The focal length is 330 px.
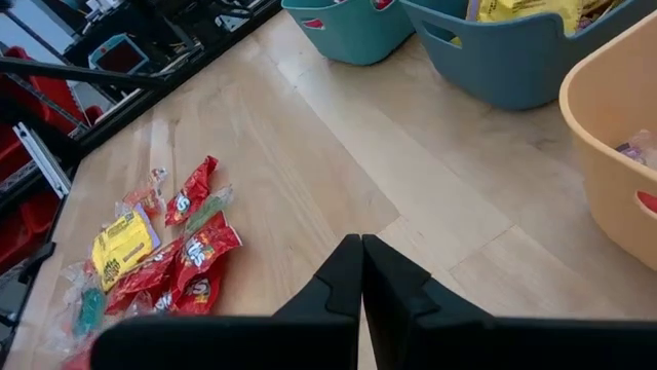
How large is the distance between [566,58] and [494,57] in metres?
0.040

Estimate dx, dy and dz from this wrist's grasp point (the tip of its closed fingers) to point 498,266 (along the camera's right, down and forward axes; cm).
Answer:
(8.1, 2.4, 7.1)

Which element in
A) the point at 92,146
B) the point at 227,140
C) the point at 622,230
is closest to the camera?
the point at 622,230

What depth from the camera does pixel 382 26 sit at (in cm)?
32.7

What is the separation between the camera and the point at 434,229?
21.2cm

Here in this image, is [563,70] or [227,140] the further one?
[227,140]

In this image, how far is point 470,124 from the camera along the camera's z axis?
0.251 m

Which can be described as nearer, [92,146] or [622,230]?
[622,230]

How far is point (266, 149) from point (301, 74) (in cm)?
13.5

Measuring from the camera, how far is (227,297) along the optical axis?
25.8 centimetres

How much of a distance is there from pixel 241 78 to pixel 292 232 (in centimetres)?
35.0

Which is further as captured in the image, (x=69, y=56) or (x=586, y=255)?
(x=69, y=56)

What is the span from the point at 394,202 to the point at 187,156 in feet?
1.043

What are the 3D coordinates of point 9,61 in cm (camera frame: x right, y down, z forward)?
(-50.5, -19.9, 51.8)

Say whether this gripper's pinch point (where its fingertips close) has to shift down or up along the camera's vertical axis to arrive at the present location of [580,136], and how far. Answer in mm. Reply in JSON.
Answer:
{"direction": "up", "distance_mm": 37}

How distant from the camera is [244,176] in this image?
351 mm

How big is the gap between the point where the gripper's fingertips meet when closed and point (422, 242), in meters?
0.113

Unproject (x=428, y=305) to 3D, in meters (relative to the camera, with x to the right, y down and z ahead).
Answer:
(0.018, 0.022, 0.061)

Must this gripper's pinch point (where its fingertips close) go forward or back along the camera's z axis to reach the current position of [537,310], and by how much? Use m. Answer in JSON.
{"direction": "forward", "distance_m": 0.051}

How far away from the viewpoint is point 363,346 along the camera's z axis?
0.615ft

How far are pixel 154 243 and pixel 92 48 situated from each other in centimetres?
288.4

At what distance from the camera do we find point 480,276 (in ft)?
0.596

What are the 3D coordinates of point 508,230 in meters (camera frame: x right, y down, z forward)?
(0.102, 0.024, 0.189)

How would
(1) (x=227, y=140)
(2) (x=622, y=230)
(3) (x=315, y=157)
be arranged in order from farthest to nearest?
1. (1) (x=227, y=140)
2. (3) (x=315, y=157)
3. (2) (x=622, y=230)

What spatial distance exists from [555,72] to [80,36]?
10.440ft

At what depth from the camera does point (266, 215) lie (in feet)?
0.975

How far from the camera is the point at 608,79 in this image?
14.5 cm
